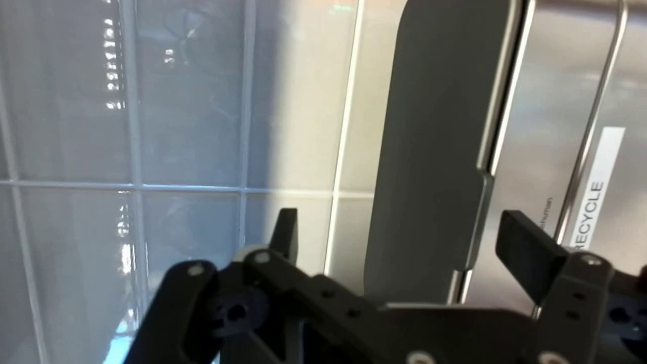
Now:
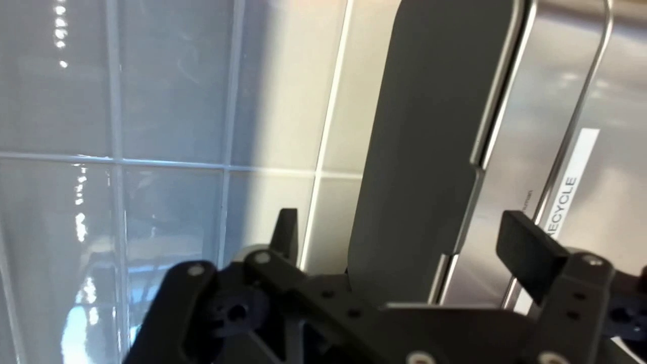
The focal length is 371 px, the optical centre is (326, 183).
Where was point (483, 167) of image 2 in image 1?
[491, 172]
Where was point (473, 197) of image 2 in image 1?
[483, 207]
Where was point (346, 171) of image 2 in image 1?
[364, 191]
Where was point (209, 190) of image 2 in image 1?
[226, 214]
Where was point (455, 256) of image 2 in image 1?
[468, 271]
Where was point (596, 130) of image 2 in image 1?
[621, 129]
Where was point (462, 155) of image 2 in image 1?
[468, 162]
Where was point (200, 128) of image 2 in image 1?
[216, 152]
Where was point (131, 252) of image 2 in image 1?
[153, 278]
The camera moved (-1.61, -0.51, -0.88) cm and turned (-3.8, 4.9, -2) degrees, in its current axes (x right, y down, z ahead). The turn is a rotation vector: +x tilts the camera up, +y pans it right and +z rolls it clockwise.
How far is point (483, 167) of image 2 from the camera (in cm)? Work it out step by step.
Match in image 1: (491, 172)
Lens distortion: small
Corrected for the turn = (491, 172) rotated by (3.8, -4.9, 2) degrees = (456, 153)
Disparity in x = 456 - 483 = -27 px
Pixels from centre = 456 - 326 = 130 px
Depth = (focal length * move right - pixels from centre * move ahead) / disparity = (371 * (-1.61) - 130 * (-0.88)) / (-27) = (-597.31 - (-114.4)) / (-27) = -482.91 / (-27) = 17.9 cm
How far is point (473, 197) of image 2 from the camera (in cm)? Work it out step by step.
Match in image 1: (483, 207)
Lens distortion: small
Corrected for the turn = (483, 207) rotated by (3.8, -4.9, 2) degrees = (446, 187)
Disparity in x = 446 - 473 = -27 px
Pixels from centre = 446 - 326 = 120 px
Depth = (focal length * move right - pixels from centre * move ahead) / disparity = (371 * (-1.61) - 120 * (-0.88)) / (-27) = (-597.31 - (-105.6)) / (-27) = -491.71 / (-27) = 18.2 cm
